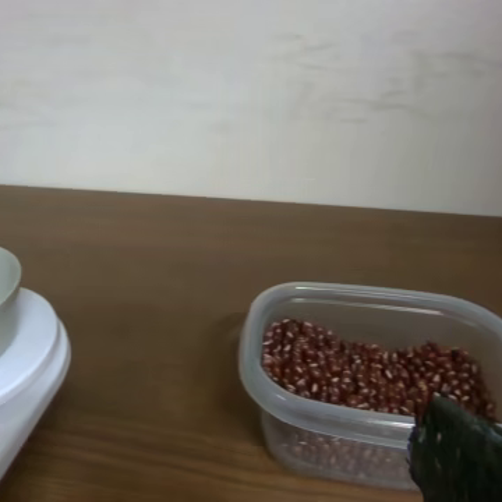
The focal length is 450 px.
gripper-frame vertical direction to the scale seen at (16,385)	down
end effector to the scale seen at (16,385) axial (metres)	0.149
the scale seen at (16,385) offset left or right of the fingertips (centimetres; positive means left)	11.8
